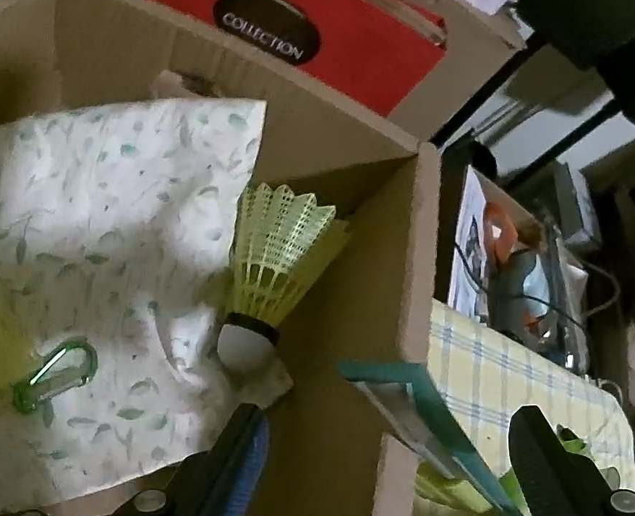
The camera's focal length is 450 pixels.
Any idea how far the open cardboard box at [317, 134] is from the red bag marked COLLECTION at [303, 28] (inches)? Digits only. 10.0
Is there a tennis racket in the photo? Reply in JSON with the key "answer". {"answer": "no"}
Give me the depth of point [321, 477]. (Unit: inches) Digits only. 5.7
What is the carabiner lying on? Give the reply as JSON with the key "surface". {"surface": "white sheet with a green leaf print"}
Compare the depth of the open cardboard box at [317, 134] and point [97, 280]. Which is farther? open cardboard box at [317, 134]
What is the distance between the camera and the checked tablecloth at [505, 382] (inches)? Digits only. 11.7
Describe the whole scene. A camera looks down into an open cardboard box holding a leaf-print sheet, a yellow shuttlecock and a green carabiner. Two dark gripper fingers reach in from the bottom edge, with a flat teal-edged item between them. Around the box are a red box, a checked cloth and some cluttered items.
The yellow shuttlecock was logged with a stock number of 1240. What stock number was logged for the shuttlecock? The shuttlecock's stock number is 1240.
